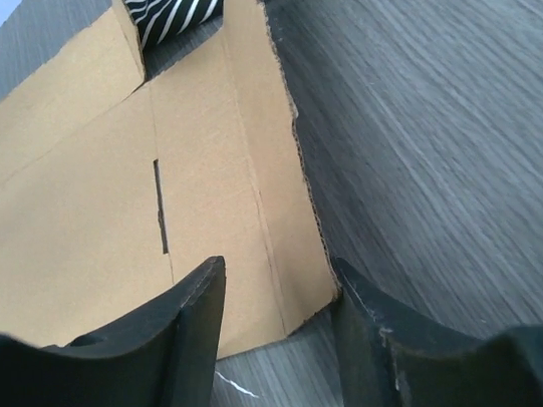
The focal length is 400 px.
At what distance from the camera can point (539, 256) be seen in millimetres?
130

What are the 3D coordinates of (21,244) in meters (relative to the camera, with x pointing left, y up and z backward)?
(0.184, -0.030, -0.290)

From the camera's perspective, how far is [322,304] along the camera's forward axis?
154mm

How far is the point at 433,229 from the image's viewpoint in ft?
0.491

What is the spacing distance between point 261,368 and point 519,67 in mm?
160

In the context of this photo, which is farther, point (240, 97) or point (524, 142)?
point (240, 97)

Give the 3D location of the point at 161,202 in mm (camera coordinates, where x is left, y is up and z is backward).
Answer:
(63, 0, -227)

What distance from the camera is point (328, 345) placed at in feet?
0.518

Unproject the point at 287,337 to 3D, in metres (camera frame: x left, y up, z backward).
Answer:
(-0.007, -0.058, -0.167)

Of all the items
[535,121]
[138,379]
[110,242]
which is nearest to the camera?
[138,379]

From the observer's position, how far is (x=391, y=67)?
0.177 metres

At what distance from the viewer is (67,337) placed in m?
0.238

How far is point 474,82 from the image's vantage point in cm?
15.7

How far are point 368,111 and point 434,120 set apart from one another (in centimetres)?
2.9

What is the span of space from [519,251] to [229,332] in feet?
0.407

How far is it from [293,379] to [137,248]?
0.119 metres

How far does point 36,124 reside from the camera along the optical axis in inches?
12.74

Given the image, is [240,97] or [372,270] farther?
[240,97]

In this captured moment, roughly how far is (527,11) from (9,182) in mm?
360

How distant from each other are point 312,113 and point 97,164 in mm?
158

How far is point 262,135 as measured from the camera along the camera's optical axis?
0.635 ft

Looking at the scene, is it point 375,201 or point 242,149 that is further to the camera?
point 242,149

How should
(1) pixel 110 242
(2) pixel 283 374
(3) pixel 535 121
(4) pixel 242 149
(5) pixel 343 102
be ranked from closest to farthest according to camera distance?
1. (3) pixel 535 121
2. (2) pixel 283 374
3. (5) pixel 343 102
4. (4) pixel 242 149
5. (1) pixel 110 242
